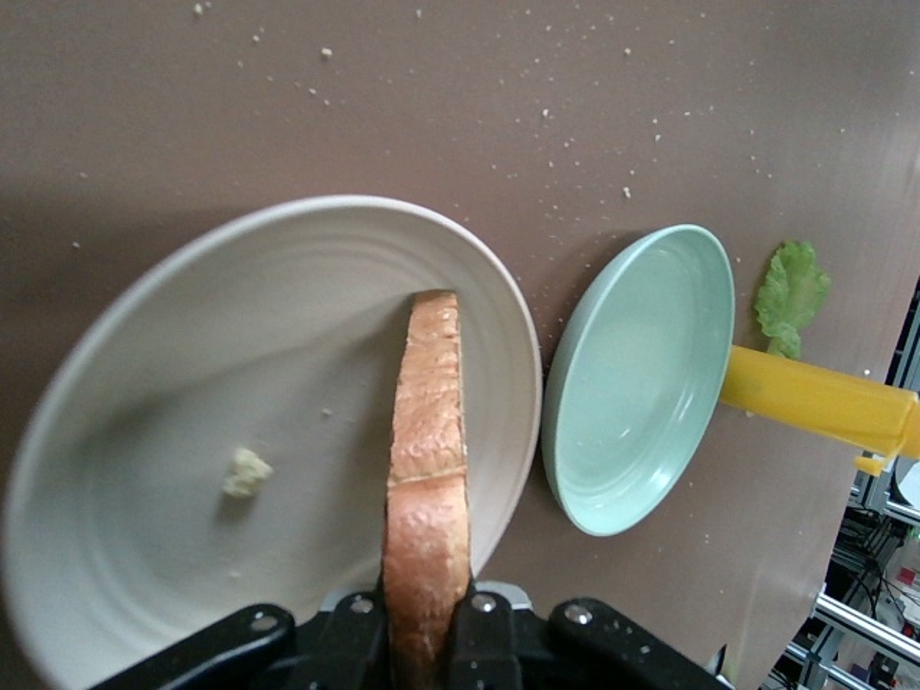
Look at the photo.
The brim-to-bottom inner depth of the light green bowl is 0.9in.
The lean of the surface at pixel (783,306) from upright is 87°.
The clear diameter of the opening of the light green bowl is 7.5in.
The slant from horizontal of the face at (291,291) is 9°.
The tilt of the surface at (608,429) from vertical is 87°.
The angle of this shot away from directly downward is 45°.
